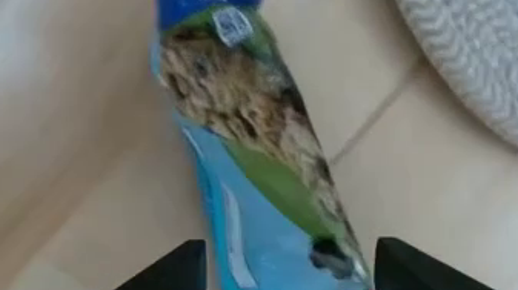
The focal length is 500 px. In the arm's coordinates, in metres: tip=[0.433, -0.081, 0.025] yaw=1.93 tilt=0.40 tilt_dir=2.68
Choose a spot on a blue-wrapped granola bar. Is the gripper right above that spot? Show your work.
Blue-wrapped granola bar: pixel (269, 187)
Where the gripper would land: (281, 253)
Error right in the image ≈ -0.003 m
Error up in the image ≈ 0.016 m
Image right, in the arm's axes = (cos(yaw), sin(yaw)) = (cos(1.93), sin(1.93)) = (-0.352, 0.936)
Image up, in the arm's axes = (-sin(yaw), cos(yaw)) = (-0.936, -0.352)
Move = error right × image right + error up × image up = -0.003 × (-0.352, 0.936) + 0.016 × (-0.936, -0.352) = (-0.014, -0.008) m
New position = tip + move = (0.433, -0.081) + (-0.014, -0.008) = (0.419, -0.089) m
Length of the move = √((-0.014)² + (-0.008)²) = 0.016 m
Lined up (within 0.02 m)? 0.016 < 0.02, so yes
